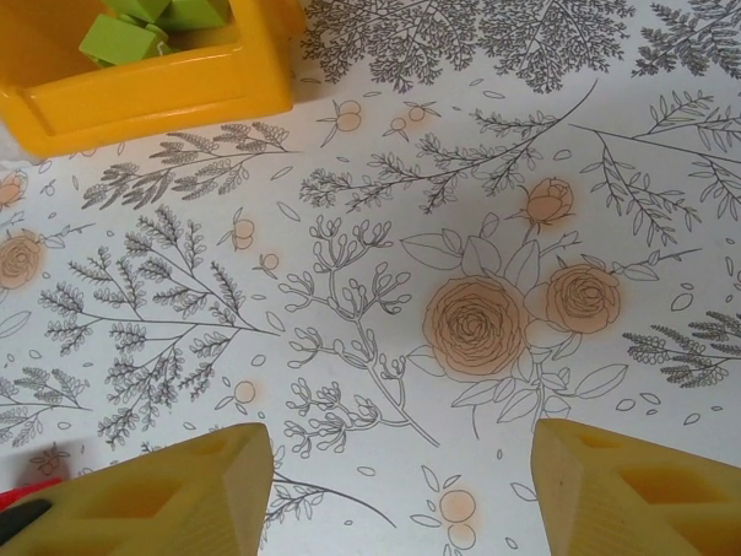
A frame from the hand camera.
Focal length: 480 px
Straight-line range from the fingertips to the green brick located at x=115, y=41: 207mm.
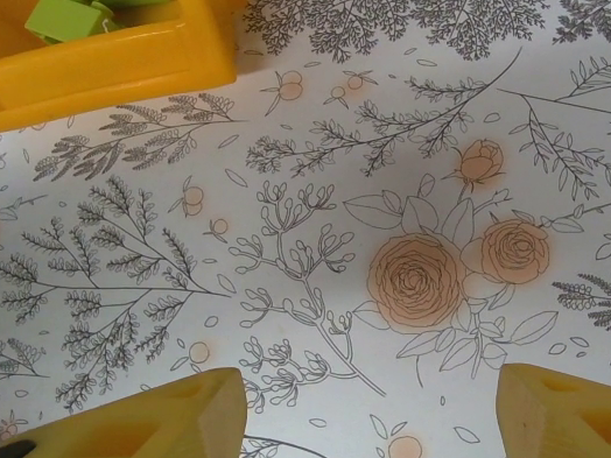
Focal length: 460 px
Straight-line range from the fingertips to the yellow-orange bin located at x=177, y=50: 152mm.
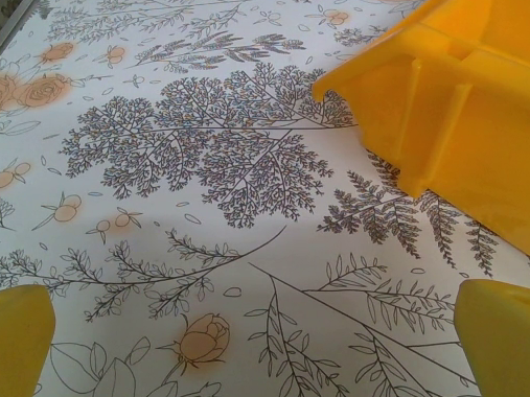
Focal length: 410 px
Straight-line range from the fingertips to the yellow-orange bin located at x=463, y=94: 83mm.
